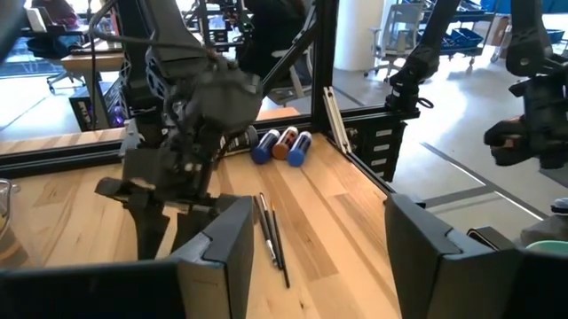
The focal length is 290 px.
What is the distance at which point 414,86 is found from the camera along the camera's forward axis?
2.300ft

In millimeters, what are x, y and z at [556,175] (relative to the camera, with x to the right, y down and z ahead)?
(1940, 98, 2044)

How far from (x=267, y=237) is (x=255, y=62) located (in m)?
1.84

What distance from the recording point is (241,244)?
8.2 centimetres

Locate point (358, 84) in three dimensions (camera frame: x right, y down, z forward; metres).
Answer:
(0.972, -1.048, 3.871)

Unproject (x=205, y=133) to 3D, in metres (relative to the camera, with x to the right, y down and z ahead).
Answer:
(-0.082, -0.029, 0.292)

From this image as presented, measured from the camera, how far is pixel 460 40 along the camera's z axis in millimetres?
4559

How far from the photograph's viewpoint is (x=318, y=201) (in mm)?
450

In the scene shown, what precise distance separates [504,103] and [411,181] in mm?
2297

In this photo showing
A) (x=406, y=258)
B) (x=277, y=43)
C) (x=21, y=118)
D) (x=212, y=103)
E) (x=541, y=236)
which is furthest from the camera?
(x=21, y=118)

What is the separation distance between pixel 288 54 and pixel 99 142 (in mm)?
438

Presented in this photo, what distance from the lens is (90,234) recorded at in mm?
393

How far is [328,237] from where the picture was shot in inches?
15.06

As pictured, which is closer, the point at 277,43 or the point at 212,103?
the point at 212,103

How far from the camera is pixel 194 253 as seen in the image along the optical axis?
67mm

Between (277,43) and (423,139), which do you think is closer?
(277,43)

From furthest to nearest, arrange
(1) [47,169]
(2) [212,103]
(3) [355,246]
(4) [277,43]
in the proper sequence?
(4) [277,43]
(1) [47,169]
(3) [355,246]
(2) [212,103]

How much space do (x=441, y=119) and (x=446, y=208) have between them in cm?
157.6

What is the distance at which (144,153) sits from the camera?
0.871ft

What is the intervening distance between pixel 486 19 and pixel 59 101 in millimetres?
6262

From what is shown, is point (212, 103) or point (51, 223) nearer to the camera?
point (212, 103)

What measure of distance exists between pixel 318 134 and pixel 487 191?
1.78 metres

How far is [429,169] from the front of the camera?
2148 millimetres
